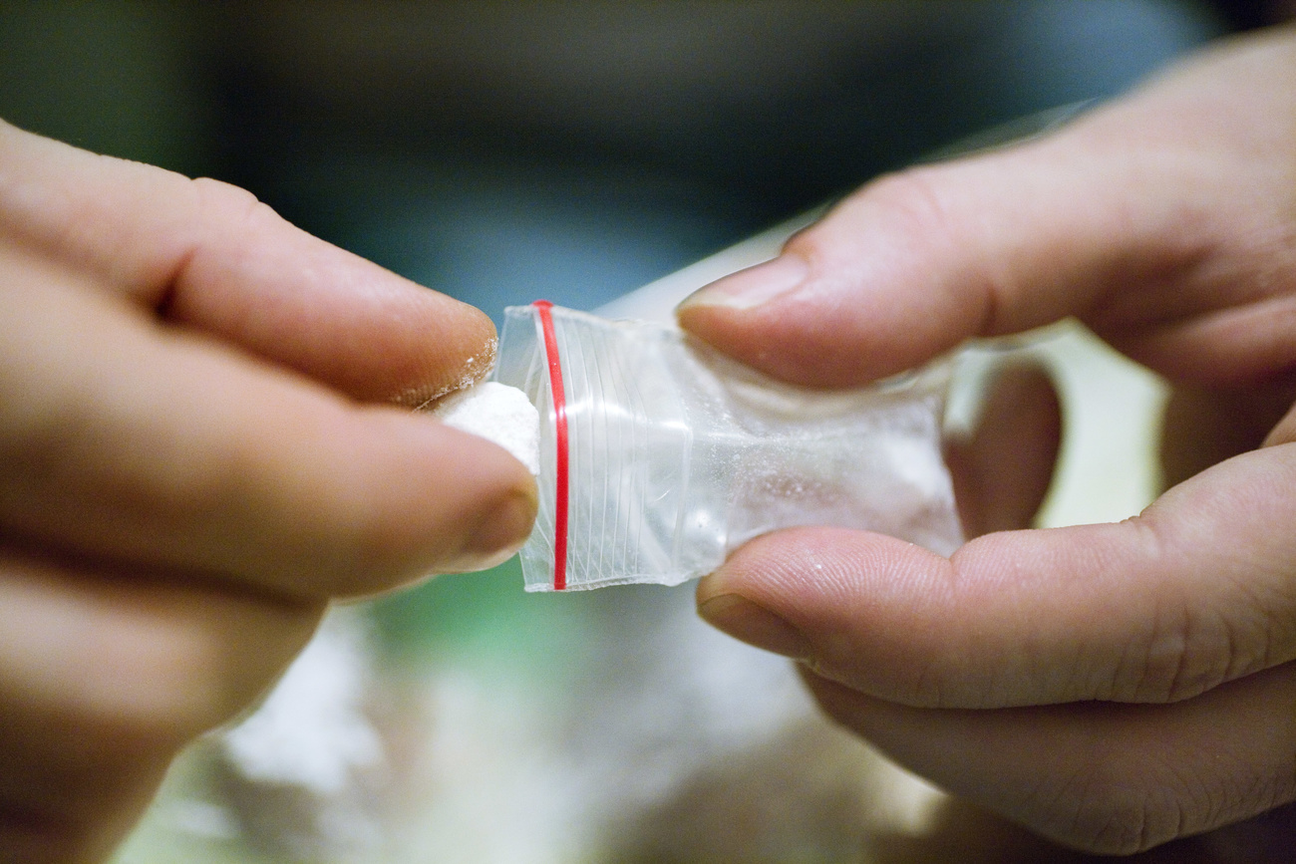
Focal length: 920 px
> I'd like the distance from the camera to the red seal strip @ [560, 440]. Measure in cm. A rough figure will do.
11
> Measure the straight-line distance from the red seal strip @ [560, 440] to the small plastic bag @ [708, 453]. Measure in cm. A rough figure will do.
2
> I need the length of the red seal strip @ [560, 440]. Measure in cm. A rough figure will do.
4
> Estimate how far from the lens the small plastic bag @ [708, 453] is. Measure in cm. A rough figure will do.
12
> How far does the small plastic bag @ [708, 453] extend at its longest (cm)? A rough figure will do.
6
